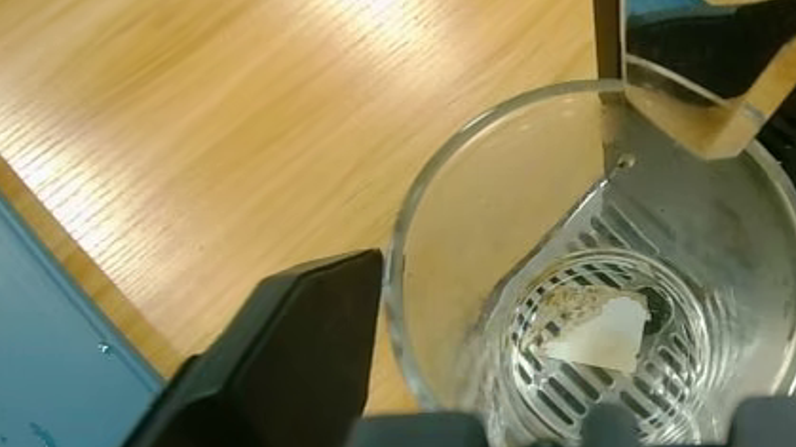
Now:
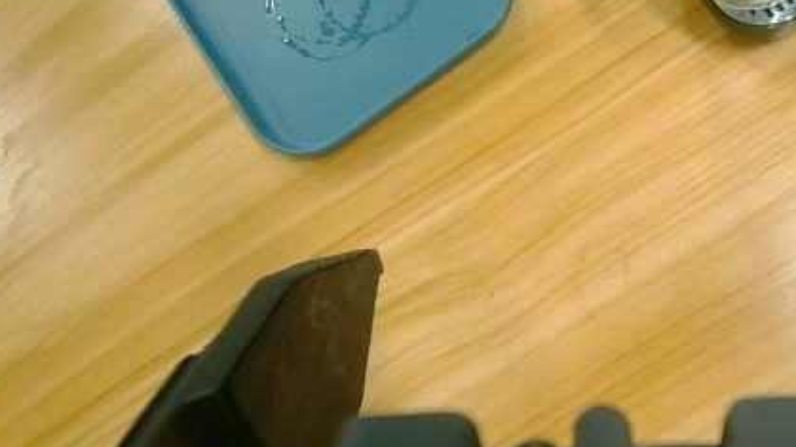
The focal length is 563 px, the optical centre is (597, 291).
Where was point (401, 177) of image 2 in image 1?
out of view
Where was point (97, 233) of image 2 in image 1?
out of view
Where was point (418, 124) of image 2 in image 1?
out of view
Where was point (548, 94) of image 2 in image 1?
out of view
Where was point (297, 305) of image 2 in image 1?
on the gripper
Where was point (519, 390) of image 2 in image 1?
out of view
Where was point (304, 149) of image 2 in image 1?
out of view
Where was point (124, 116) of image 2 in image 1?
out of view
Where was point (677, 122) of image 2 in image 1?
out of view
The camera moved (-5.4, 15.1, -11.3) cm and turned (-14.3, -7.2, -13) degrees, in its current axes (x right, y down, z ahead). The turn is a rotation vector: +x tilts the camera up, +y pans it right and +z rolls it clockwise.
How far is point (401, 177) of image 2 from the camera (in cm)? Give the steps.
Match in image 1: out of view, so can't triangulate
Depth by eye ≈ 31.3 cm
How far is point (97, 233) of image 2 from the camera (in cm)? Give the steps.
Match in image 1: out of view, so can't triangulate
Depth by eye ≈ 32.1 cm
